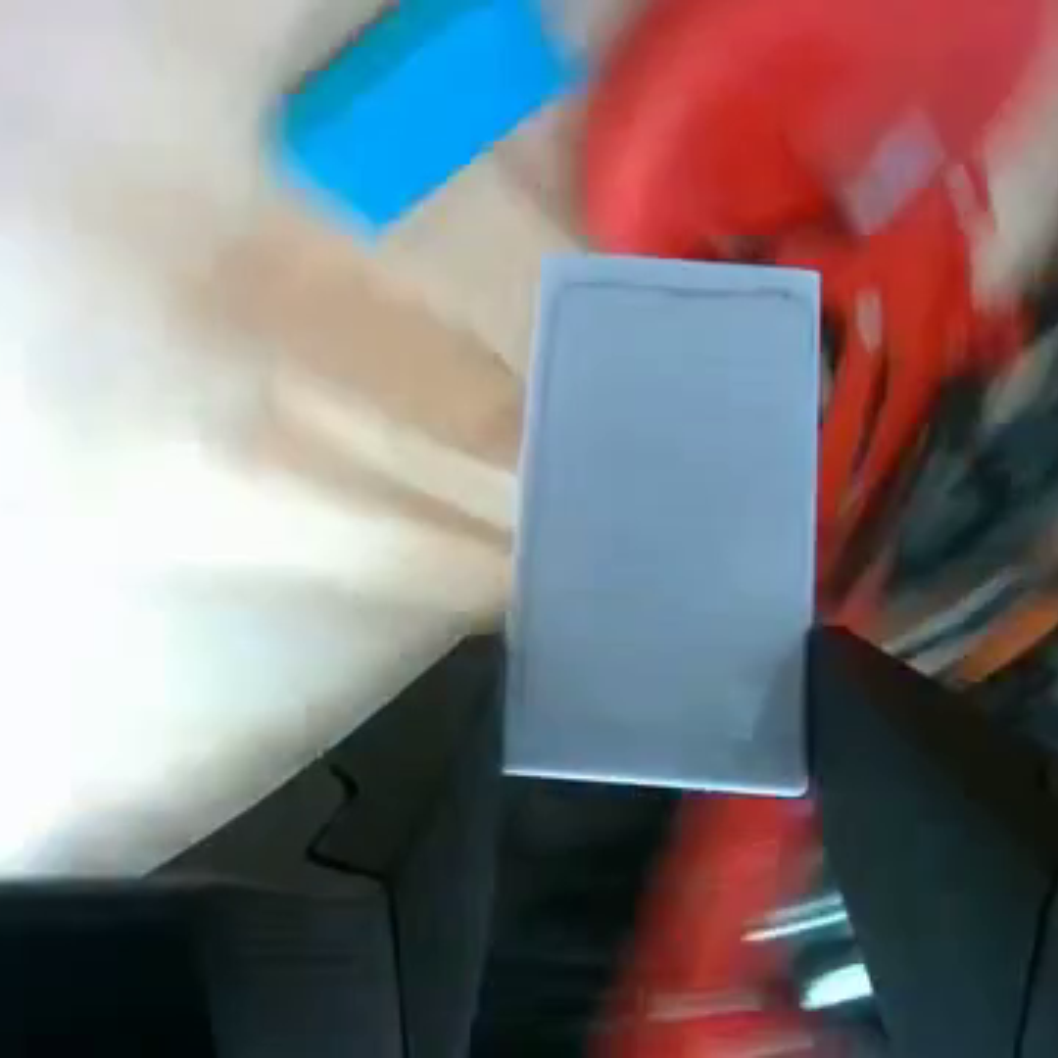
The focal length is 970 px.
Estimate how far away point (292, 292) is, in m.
0.26
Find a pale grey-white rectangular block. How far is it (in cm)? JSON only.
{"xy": [662, 601], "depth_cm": 10.6}
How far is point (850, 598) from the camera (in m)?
0.25
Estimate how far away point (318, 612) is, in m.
0.45
